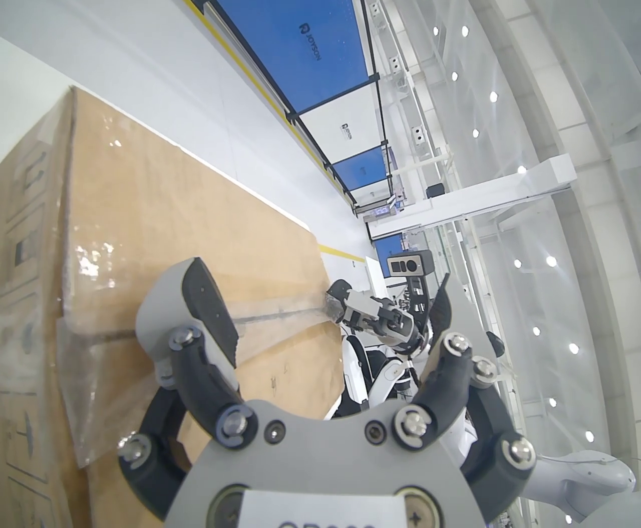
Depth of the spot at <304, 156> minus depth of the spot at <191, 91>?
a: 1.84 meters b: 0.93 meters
a: 1.84 meters
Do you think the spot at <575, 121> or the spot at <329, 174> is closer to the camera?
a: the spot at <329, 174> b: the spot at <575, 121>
a: the spot at <329, 174>
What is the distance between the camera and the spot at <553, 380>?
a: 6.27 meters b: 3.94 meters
a: 6.27 meters
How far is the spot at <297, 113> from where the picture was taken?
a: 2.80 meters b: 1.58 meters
a: 2.80 meters
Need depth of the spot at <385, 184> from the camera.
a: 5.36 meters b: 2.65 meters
a: 5.36 meters
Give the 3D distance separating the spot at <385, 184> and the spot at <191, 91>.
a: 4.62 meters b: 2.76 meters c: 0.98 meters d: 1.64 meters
a: 4.62 meters
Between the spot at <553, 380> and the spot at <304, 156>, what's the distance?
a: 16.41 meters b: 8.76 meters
b: 8.76 meters
